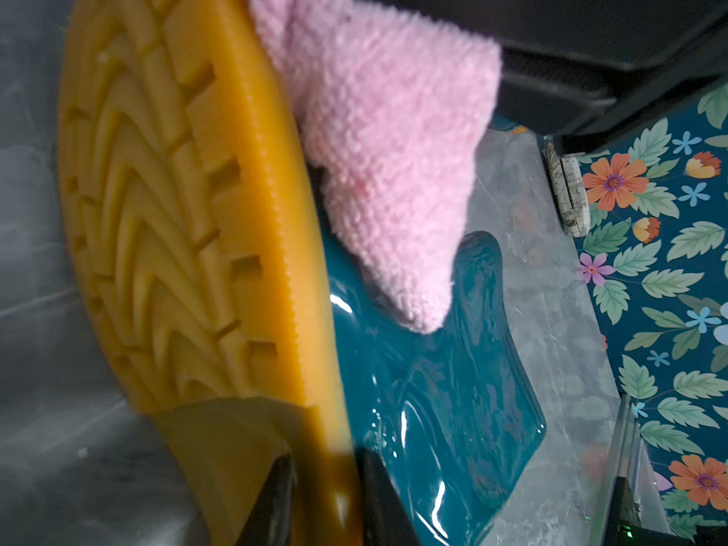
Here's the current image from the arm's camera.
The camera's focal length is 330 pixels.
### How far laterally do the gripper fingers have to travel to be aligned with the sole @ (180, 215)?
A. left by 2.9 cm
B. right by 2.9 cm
A.

